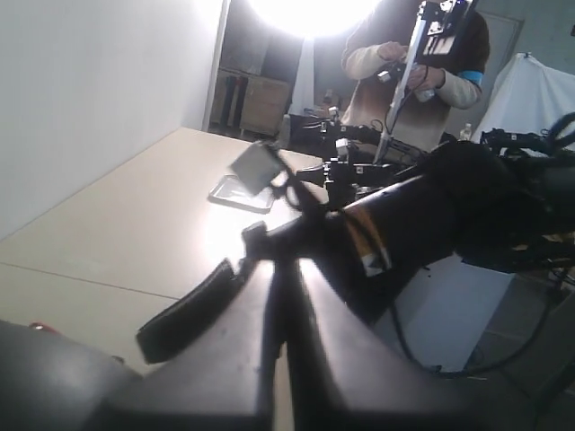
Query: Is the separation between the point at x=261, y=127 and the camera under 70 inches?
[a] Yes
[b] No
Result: b
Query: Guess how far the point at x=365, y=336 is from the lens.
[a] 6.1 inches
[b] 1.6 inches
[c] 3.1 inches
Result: c
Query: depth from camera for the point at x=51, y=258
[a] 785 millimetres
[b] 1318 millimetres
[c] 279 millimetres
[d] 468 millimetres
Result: a
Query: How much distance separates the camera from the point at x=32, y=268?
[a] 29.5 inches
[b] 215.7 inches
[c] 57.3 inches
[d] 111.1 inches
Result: a
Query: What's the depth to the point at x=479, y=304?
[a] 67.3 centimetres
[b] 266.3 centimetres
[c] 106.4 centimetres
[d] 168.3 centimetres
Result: c
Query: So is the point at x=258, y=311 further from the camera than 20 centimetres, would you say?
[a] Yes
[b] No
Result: b
